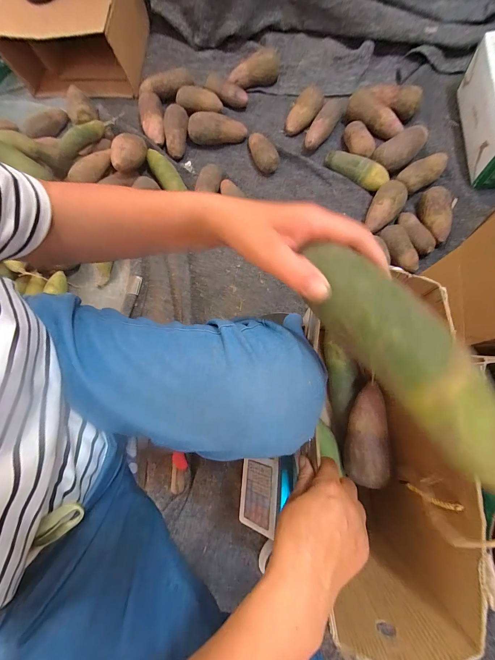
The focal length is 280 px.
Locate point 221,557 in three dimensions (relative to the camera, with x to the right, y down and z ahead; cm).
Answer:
(-5.4, 47.6, 58.5)

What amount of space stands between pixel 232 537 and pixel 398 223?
843 millimetres

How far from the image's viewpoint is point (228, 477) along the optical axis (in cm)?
61.1

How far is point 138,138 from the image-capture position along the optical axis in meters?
0.80

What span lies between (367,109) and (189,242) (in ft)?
2.71

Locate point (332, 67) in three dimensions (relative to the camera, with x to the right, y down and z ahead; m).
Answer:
(0.273, -0.841, 0.893)

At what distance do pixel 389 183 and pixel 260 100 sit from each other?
53.0 centimetres

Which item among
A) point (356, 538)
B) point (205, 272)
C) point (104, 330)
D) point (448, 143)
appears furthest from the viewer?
point (448, 143)

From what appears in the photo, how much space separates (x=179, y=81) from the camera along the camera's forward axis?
2.755 ft

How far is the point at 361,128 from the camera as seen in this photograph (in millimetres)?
778

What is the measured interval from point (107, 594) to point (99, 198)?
1.275 feet

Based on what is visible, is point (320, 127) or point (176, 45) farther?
point (176, 45)

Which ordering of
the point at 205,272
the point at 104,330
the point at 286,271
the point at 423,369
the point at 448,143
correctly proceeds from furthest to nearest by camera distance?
the point at 448,143, the point at 205,272, the point at 104,330, the point at 286,271, the point at 423,369

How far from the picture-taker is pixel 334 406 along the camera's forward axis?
20.23 inches

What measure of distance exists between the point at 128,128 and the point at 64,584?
3.391 feet

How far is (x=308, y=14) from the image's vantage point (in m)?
0.86

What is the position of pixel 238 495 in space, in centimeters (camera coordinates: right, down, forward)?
(-1.8, 35.9, 60.4)

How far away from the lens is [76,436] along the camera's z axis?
0.29m

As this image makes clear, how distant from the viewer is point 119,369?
0.814 ft

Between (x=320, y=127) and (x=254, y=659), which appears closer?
(x=254, y=659)

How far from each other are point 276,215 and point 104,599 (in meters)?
0.39

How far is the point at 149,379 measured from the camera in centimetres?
22.9
